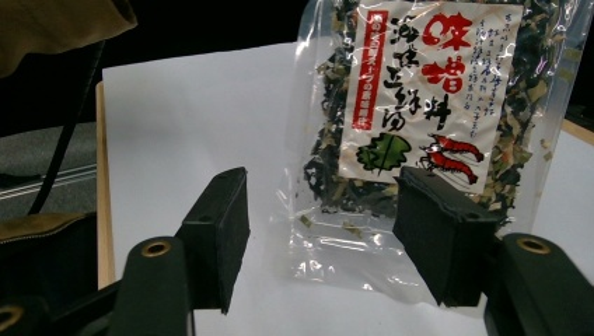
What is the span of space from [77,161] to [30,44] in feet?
3.99

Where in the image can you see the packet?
(427,98)

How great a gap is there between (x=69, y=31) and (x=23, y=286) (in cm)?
25.5

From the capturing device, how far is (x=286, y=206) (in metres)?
0.27

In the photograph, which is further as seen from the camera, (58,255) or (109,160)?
(58,255)

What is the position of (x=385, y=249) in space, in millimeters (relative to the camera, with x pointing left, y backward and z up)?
(-71, -240, -65)

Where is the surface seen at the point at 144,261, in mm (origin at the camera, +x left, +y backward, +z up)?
(31, -62, -19)

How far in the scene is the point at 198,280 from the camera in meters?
0.07

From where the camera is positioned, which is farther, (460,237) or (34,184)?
(34,184)

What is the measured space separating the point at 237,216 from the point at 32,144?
170.5 cm

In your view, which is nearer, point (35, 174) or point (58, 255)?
point (58, 255)

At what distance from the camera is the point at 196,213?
2.93 inches

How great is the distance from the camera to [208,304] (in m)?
0.07

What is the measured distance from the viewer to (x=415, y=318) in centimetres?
20.3

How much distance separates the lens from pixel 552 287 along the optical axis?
5.4 cm

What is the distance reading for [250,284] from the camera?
0.22 m

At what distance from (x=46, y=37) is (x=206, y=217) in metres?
0.30

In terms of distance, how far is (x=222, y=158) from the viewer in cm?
31.7
